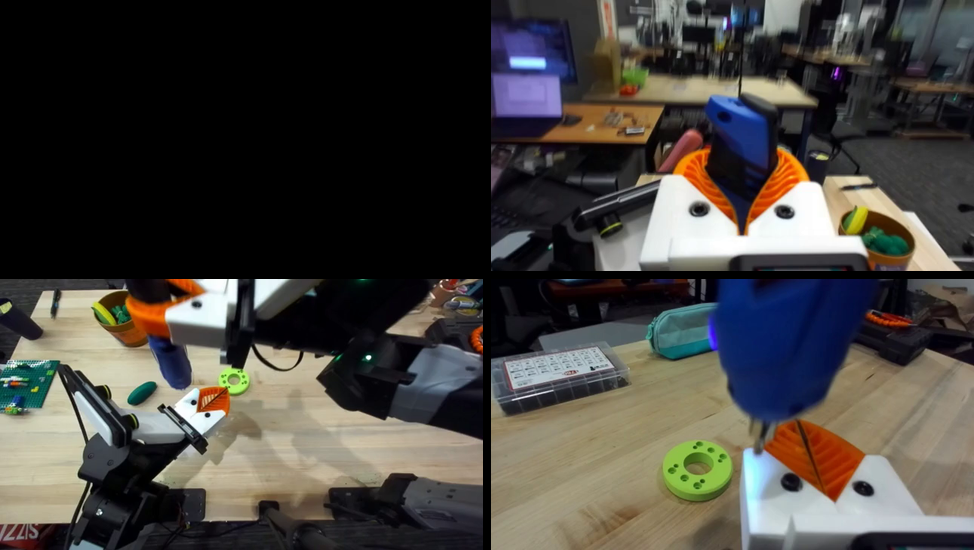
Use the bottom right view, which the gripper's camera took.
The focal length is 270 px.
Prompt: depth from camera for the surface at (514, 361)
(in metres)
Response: 0.458 metres or so.

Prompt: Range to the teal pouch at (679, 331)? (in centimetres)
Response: Approximately 57.6 centimetres.

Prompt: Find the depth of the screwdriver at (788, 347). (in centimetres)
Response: Somewhere near 7.4 centimetres.

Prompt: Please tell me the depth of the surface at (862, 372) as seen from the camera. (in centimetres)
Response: Its depth is about 64.1 centimetres.

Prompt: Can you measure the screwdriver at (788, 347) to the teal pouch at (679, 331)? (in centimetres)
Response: 54.1 centimetres

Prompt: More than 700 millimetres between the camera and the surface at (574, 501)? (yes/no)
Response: No.

